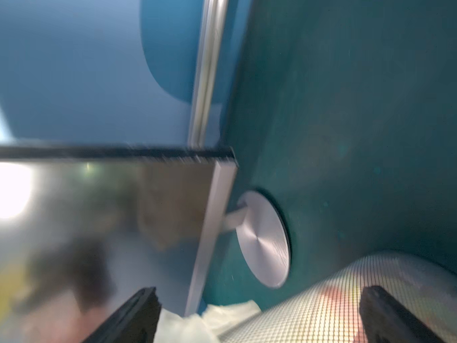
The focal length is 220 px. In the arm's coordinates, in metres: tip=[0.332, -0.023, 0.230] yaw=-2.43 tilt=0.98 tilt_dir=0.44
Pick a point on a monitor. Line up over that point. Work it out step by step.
Monitor: at (73, 229)
Going straight down, the gripper lands at: (448, 199)
Gap right in the image ≈ -0.136 m
Gap up in the image ≈ -0.004 m
Image right, in the arm's axes = (cos(yaw), sin(yaw)) = (cos(-2.43), sin(-2.43)) = (-0.757, -0.653)
Image up, in the arm's axes = (-sin(yaw), cos(yaw)) = (0.653, -0.757)
Move = gap right · image right + gap up · image up = -0.136 · (-0.757, -0.653) + (-0.004) · (0.653, -0.757) = (0.100, 0.092) m
New position = tip + move = (0.332, -0.023) + (0.100, 0.092) = (0.432, 0.069) m
Distance to move = √(0.100² + 0.092²) = 0.136 m
Lined up already (within 0.02 m)? 0.136 ≥ 0.02, so no
